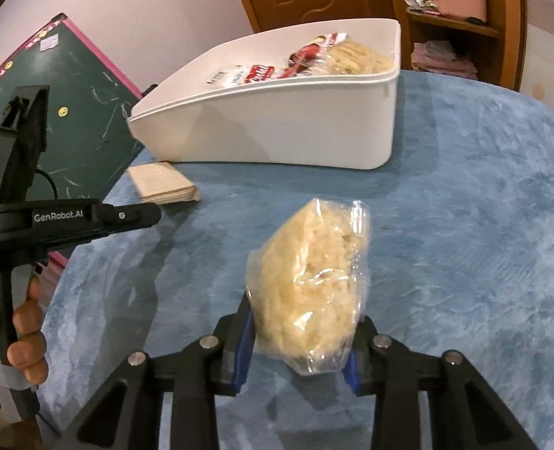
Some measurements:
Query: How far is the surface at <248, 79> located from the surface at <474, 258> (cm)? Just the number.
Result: 33
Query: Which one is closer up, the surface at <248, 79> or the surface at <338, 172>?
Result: surface at <338, 172>
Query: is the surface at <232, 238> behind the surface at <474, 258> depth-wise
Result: Yes.
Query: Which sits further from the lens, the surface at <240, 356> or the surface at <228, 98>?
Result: surface at <228, 98>
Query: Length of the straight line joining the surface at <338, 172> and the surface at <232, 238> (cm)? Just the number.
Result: 10
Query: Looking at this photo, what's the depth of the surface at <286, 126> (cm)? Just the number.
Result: 17
